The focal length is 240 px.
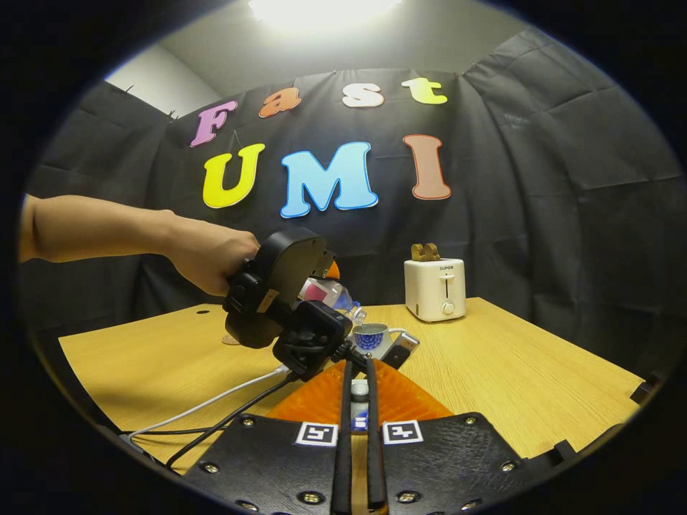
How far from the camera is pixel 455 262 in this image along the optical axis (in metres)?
0.498

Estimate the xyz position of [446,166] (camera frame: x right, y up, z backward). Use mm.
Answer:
(388, 399, -748)

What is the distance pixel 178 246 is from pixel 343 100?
1.037 metres

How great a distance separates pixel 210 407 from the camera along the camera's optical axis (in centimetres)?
19.4

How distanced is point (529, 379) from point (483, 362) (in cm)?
9.3

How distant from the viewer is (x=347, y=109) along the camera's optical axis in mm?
805

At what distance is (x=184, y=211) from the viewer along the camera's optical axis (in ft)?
2.716

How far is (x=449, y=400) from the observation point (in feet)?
0.655

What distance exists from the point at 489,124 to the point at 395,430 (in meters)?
1.126

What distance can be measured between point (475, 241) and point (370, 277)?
1.350ft

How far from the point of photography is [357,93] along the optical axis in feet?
2.658

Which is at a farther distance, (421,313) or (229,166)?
(229,166)

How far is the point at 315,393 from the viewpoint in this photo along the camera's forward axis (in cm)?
9.5

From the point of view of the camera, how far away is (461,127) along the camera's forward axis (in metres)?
0.742

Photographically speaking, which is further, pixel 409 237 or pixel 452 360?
pixel 409 237

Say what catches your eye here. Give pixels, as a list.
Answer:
- small teapot lid (360, 390)

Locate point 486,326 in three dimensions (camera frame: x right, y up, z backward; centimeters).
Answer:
(32.1, -17.6, -42.2)

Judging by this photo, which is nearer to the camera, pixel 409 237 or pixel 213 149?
pixel 409 237
